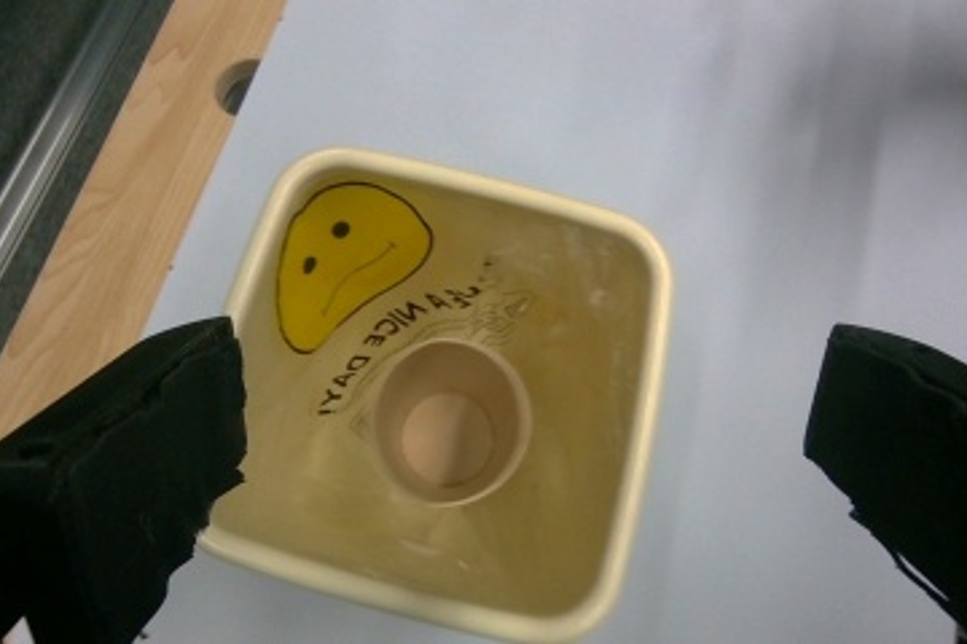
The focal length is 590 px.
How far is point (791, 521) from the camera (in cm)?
33.1
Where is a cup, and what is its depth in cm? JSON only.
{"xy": [452, 425], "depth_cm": 33.3}
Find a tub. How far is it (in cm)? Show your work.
Position in the image: (643, 444)
Endpoints: (388, 609), (484, 179)
Size in the image = √((484 - 388)² + (609 - 179)²) = 441 px
Actual size ≈ 15.5 cm
Depth = focal length × actual size / size in the image = 590 × 15.5 / 441 = 20.7 cm
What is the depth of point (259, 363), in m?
0.232
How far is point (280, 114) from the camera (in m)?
0.407
